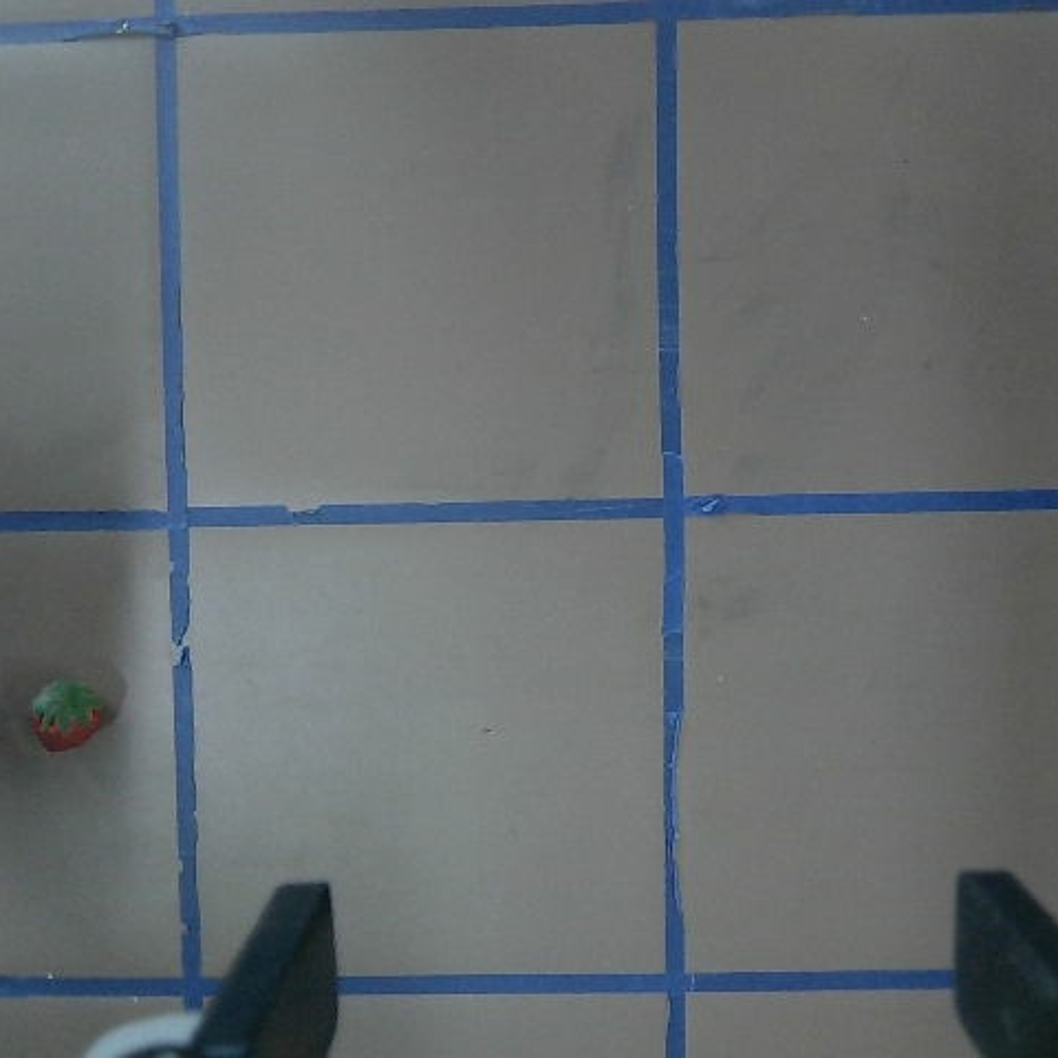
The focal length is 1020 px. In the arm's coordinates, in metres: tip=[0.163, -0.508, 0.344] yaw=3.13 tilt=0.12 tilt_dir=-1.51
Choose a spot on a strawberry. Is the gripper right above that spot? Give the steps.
Strawberry: at (69, 710)
Spot straight below the gripper: (601, 659)
Offset right in the image ~ -0.252 m
Offset up in the image ~ -0.016 m
Image right, in the arm's axes = (cos(yaw), sin(yaw)) = (cos(3.13), sin(3.13)) = (-1.000, 0.012)
Image up, in the arm's axes = (-sin(yaw), cos(yaw)) = (-0.012, -1.000)
Move = offset right * image right + offset up * image up = -0.252 * (-1.000, 0.012) + (-0.016) * (-0.012, -1.000) = (0.252, 0.013) m
Goal = tip + move = (0.163, -0.508) + (0.252, 0.013) = (0.415, -0.495) m
Length of the move = sqrt(0.252**2 + 0.013**2) = 0.252 m
Lined up (within 0.02 m)? 0.252 >= 0.02, so no
